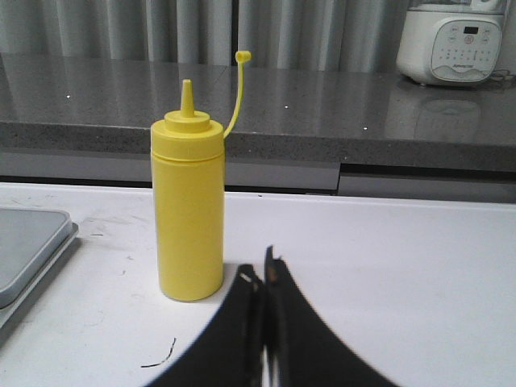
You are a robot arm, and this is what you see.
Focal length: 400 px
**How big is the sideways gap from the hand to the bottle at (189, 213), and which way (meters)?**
left by 0.060

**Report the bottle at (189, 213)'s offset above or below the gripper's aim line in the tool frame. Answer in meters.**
down by 0.070

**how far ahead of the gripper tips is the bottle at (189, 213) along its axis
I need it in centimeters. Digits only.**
20.8

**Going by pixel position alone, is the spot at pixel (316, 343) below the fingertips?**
yes

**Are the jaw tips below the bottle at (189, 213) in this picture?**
yes

